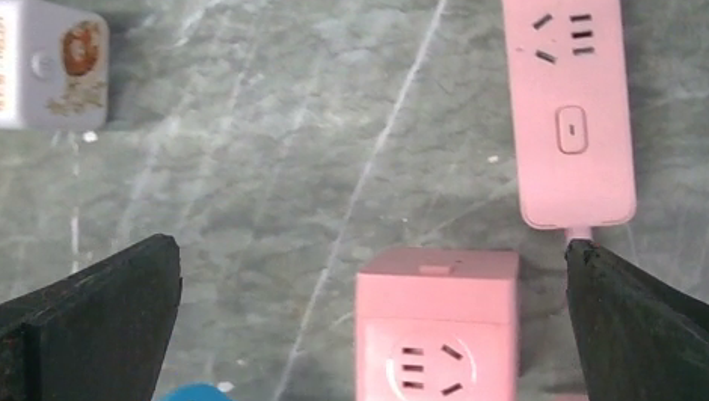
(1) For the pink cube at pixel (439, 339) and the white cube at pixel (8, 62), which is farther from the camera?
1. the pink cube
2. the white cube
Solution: 2. the white cube
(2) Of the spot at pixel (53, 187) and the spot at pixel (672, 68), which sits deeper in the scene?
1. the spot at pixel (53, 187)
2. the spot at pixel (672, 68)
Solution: 1. the spot at pixel (53, 187)
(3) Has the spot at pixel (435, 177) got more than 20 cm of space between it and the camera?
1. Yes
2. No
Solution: 1. Yes
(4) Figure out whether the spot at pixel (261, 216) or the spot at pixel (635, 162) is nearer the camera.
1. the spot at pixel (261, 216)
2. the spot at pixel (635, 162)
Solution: 2. the spot at pixel (635, 162)
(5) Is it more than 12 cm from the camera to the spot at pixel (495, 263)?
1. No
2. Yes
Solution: 2. Yes
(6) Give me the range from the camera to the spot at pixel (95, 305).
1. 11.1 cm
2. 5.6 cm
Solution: 1. 11.1 cm
